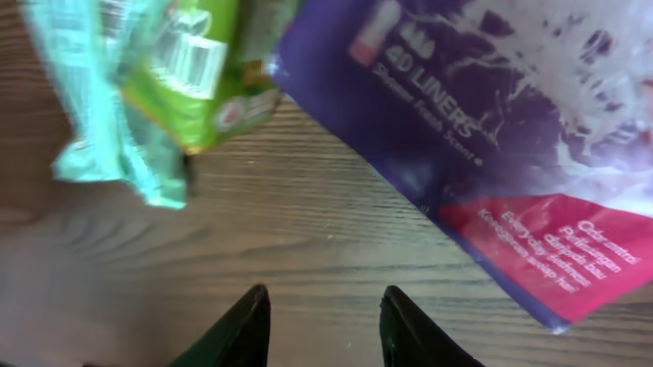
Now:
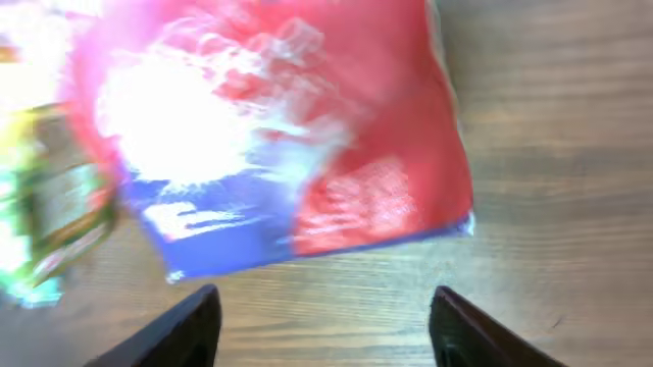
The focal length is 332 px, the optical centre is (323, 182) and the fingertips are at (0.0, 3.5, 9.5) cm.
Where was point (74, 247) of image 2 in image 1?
[251, 106]
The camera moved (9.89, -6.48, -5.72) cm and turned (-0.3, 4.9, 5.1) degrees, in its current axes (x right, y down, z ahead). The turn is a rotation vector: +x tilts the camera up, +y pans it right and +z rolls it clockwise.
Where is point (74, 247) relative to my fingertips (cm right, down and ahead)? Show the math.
In image 1: (251, 106)
Lens distortion: small
Corrected for the turn = (251, 106) rotated by (0.3, -4.9, -5.1) degrees = (214, 111)
Disparity in x = 214 − 74 = 140 px
Pixels from centre = 214 − 323 = -109 px
Depth = (focal length × move right − pixels from centre × move ahead) / disparity = (332 × 9.89 − (-109) × (-5.72)) / 140 = (3283.48 − 623.48) / 140 = 2660 / 140 = 19.0 cm
Right of the camera ≈ -14.4 cm
Down from the camera ≈ 3.8 cm
Offset = (right, down, depth) − fingertips = (-14.4, 3.8, 19.0) − (0.0, 3.5, 9.5) = (-14.4, 0.3, 9.5) cm
If I closed now, would that point be between the fingertips? no
